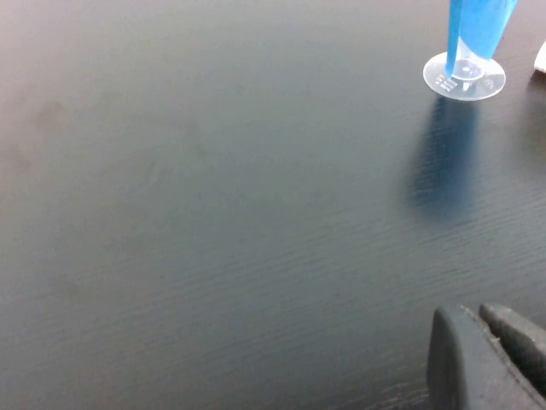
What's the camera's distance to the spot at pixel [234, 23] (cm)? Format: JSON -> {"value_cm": 42.5}
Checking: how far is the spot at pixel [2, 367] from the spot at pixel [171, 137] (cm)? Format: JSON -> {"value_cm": 16.4}
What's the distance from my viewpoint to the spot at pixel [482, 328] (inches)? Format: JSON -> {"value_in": 3.9}
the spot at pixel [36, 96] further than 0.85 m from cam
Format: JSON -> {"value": false}
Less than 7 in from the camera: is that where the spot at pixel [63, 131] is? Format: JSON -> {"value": false}
